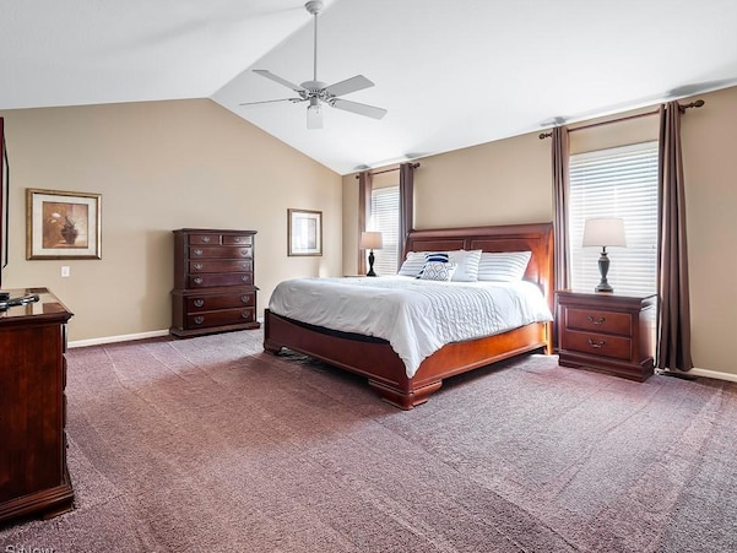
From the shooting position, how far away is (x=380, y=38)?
3861 millimetres

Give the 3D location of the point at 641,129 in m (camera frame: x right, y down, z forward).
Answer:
(2.69, -1.45, 4.06)

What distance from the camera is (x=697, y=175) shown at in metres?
3.71

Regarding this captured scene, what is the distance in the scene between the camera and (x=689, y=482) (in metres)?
2.02

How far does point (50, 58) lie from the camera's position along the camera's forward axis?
10.7ft

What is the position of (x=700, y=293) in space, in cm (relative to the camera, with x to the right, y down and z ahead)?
(300, 15, 373)

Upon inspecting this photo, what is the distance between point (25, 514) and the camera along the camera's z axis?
1691 millimetres

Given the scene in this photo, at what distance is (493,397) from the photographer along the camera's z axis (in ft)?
10.5

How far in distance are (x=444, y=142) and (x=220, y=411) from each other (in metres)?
4.38

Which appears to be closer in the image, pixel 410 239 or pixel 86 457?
pixel 86 457

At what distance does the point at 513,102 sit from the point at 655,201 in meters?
1.72

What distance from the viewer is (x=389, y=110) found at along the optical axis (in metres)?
5.11

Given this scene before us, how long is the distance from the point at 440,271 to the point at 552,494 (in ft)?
9.75

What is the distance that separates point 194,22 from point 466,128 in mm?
3154

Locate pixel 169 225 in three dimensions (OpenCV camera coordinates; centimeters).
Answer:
(-267, -69, 559)

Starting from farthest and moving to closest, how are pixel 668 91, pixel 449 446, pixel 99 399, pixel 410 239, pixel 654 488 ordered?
pixel 410 239, pixel 668 91, pixel 99 399, pixel 449 446, pixel 654 488

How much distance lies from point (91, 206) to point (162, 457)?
12.7 feet

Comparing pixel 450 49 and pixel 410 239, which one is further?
pixel 410 239

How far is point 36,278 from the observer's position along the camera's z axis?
4.56m

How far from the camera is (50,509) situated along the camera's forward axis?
5.74ft

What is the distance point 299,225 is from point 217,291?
1.98 metres

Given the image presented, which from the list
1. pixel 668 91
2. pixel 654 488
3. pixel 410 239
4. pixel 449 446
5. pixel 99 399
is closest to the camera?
pixel 654 488
